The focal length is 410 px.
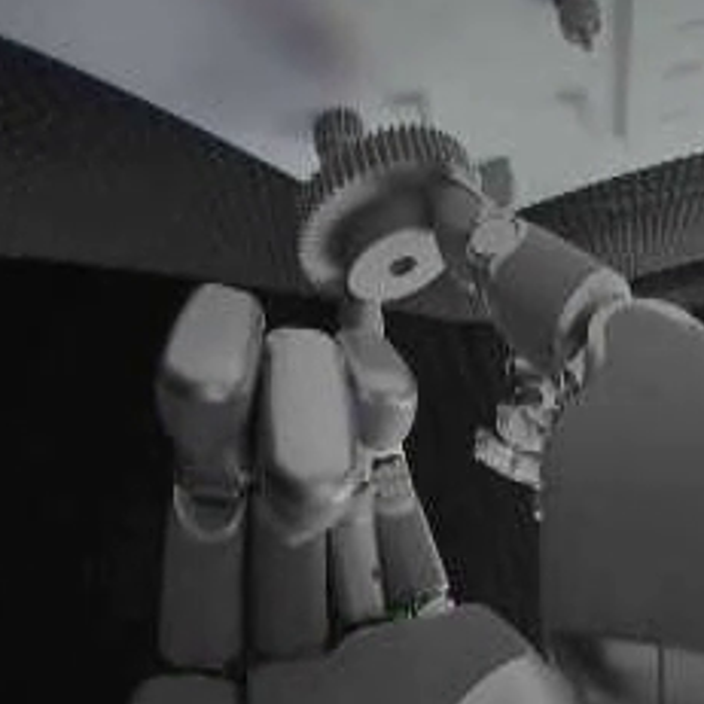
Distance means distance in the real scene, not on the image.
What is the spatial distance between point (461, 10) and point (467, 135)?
0.243ft

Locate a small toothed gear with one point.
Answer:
(382, 242)

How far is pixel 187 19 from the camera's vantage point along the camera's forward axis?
109 millimetres

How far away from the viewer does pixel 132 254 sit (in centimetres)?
24.9

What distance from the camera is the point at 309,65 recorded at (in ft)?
0.451

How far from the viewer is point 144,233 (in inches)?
9.03

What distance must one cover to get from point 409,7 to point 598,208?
0.251 meters

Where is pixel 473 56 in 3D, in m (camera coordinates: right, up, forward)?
(0.042, 0.091, 0.137)

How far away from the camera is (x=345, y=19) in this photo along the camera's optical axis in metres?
0.120

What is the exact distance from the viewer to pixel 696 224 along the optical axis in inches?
13.07

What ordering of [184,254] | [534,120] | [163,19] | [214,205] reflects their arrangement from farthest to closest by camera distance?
1. [184,254]
2. [214,205]
3. [534,120]
4. [163,19]

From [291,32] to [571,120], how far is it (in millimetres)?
141

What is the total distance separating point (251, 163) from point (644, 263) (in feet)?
1.772

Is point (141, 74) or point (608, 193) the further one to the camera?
point (608, 193)

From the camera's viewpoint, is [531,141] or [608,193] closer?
[531,141]

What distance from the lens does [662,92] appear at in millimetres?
141

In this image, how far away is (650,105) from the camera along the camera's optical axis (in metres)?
0.152

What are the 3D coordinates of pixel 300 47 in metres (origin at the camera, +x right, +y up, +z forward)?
(-0.021, 0.083, 0.129)
